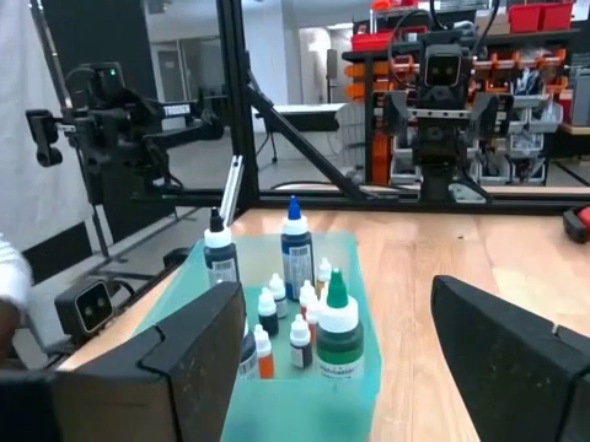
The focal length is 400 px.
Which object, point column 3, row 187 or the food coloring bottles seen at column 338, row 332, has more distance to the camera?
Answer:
point column 3, row 187
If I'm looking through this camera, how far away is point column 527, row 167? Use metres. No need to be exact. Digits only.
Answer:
2.09
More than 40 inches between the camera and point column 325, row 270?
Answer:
nope
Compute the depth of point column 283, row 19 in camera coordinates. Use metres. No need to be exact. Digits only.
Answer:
4.13
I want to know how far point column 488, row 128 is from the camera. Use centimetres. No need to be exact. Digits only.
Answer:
52
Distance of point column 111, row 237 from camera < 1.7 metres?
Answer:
nope
